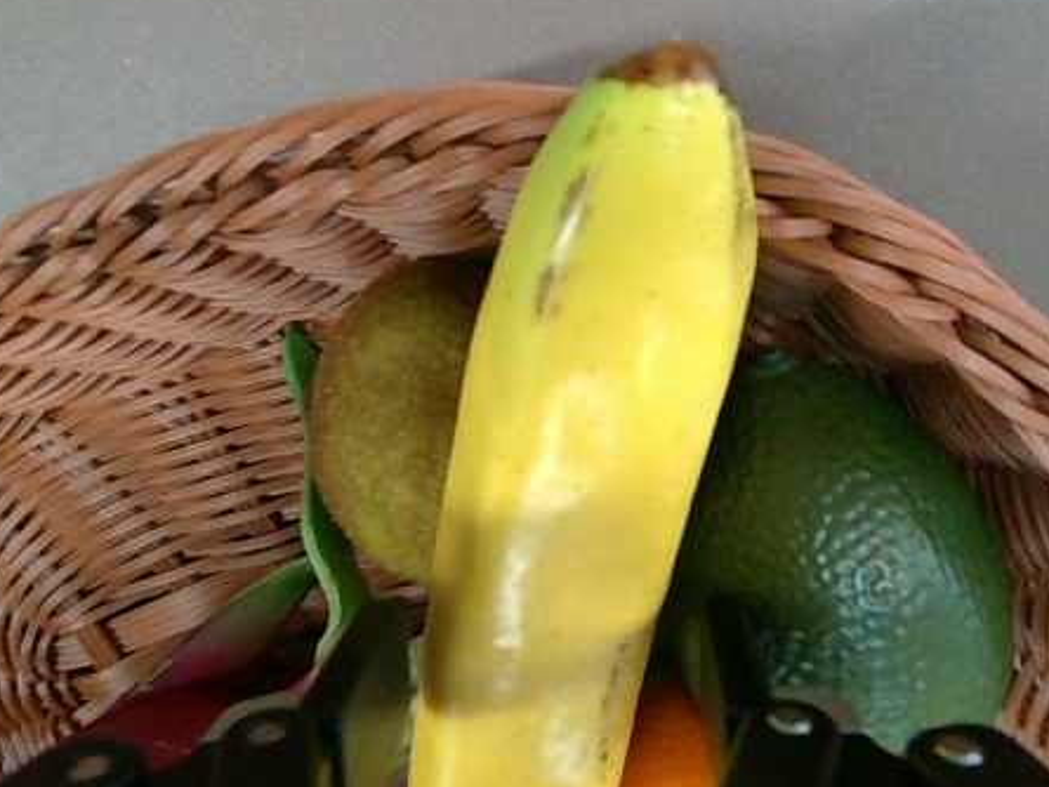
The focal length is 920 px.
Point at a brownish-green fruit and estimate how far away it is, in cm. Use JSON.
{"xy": [383, 411], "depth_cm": 16.8}
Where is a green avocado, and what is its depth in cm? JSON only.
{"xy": [852, 538], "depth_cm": 15.2}
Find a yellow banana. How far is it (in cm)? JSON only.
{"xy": [581, 444], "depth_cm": 12.2}
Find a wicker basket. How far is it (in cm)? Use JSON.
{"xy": [62, 354], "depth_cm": 19.5}
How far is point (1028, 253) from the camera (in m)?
0.202
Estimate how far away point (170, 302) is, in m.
0.185
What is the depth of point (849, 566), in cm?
15.1
